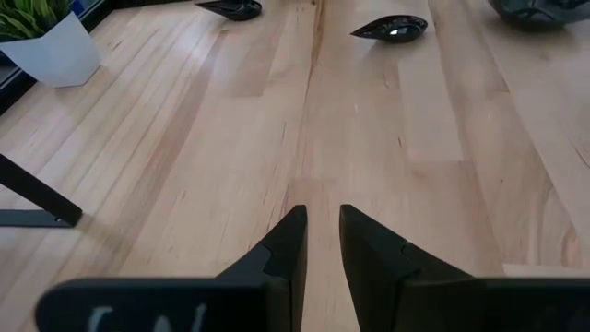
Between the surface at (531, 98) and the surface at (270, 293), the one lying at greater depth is the surface at (531, 98).
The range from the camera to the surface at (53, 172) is 0.288 m.
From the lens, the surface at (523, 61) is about 0.284 m away.
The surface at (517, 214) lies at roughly 0.193 m from the camera.
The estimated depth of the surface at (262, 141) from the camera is 0.270 m.
